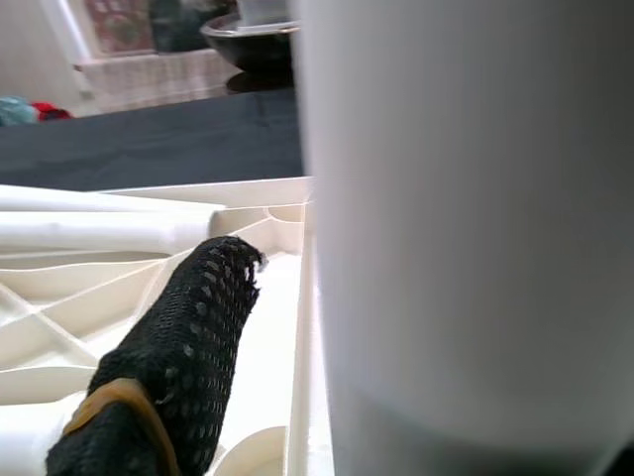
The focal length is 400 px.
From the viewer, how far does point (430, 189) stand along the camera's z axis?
6.7 cm

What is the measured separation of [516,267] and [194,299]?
0.184 ft

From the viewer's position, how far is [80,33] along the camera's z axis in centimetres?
101.2

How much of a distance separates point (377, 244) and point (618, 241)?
0.129 ft

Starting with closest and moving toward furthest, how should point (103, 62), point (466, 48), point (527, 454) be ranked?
point (466, 48)
point (527, 454)
point (103, 62)

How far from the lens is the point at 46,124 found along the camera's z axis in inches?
27.43

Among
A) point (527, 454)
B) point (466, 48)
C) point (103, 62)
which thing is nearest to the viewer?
point (466, 48)

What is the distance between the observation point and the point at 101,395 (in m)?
0.06

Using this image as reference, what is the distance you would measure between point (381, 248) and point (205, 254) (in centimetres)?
3.8

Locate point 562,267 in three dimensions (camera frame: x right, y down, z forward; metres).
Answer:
(0.041, 0.005, 0.065)

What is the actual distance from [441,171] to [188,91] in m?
1.15

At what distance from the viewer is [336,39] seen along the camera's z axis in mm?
69

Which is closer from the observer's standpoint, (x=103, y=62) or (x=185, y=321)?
(x=185, y=321)

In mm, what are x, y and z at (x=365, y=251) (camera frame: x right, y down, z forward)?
(10, 3, 81)

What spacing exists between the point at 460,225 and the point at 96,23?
1220mm

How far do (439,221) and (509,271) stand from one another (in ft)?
0.05

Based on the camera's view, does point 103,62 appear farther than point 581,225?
Yes

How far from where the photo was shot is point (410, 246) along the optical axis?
7.5 centimetres

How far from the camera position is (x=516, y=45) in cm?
5.1

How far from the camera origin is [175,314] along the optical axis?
2.64 inches

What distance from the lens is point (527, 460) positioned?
84mm

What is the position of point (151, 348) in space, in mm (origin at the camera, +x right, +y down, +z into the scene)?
(-26, 18, 62)
